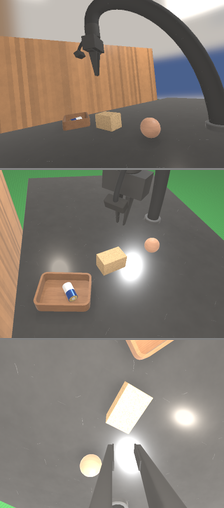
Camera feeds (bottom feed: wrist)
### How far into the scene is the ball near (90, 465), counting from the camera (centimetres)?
~34 cm

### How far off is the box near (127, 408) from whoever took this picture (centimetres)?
~27 cm

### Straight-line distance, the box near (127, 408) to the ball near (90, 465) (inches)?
~8 in

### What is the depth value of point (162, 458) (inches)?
~16 in

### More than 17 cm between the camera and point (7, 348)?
yes

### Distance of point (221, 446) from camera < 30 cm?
no

